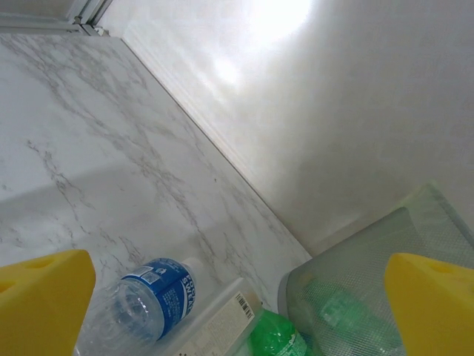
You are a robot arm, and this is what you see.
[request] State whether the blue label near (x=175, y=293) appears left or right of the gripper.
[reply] Left, judging by the image.
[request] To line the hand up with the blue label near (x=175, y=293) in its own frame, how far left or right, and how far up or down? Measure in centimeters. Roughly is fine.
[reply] You'd move 6 cm to the left and 14 cm down.
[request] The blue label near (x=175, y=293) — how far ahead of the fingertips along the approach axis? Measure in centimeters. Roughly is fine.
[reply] Still 10 cm.
